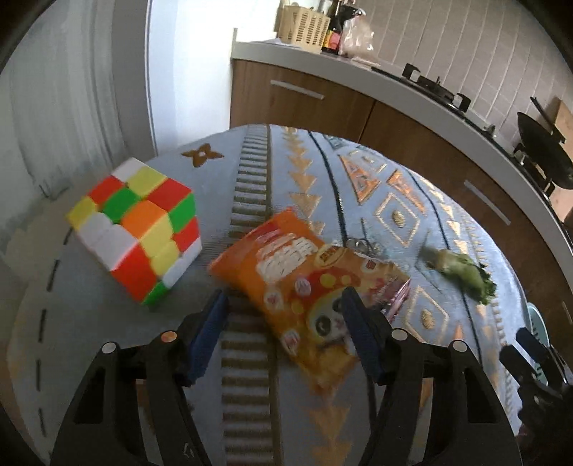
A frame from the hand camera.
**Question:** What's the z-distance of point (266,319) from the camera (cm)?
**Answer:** 11.8 cm

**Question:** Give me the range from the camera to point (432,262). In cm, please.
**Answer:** 17.7 cm

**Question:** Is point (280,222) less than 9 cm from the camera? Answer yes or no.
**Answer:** No

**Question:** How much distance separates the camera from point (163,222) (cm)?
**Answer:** 8.6 cm

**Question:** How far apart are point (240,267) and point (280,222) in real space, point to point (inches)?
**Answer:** 1.8 in

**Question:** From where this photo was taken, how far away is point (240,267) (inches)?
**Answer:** 5.1 in

